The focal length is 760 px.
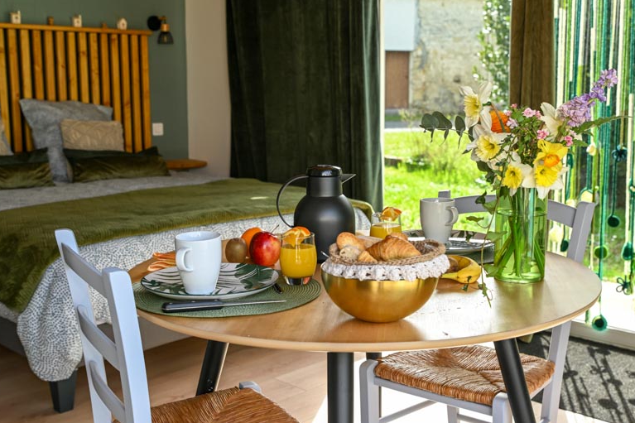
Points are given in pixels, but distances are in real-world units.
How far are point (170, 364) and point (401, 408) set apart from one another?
105 cm

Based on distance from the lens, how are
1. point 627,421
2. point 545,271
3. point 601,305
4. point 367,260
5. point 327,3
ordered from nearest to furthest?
point 367,260 → point 545,271 → point 627,421 → point 601,305 → point 327,3

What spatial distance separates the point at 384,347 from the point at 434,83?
564 centimetres

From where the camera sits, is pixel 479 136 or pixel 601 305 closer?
pixel 479 136

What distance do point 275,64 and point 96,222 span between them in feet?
7.34

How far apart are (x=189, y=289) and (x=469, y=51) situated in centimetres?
560

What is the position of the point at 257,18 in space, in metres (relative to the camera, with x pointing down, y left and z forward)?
(-1.30, 0.40, 5.09)

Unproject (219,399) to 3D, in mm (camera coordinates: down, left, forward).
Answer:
(423, 220, 1725)

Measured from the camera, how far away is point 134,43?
16.8 feet

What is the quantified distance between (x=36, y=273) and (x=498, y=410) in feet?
5.85

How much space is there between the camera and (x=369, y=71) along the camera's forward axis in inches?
174

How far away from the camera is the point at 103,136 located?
15.4 ft

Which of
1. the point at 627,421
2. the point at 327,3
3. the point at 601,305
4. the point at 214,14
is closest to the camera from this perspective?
the point at 627,421

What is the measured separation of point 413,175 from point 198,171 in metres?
1.79

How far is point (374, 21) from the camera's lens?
172 inches

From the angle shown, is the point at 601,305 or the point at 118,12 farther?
the point at 118,12

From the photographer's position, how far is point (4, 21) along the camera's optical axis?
15.1ft

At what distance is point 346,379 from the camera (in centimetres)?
148

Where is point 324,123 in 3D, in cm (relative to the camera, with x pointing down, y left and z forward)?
(-55, -4, 469)

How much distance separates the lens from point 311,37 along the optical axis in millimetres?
4699

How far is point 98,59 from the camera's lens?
4983 mm

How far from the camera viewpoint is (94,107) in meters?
4.87
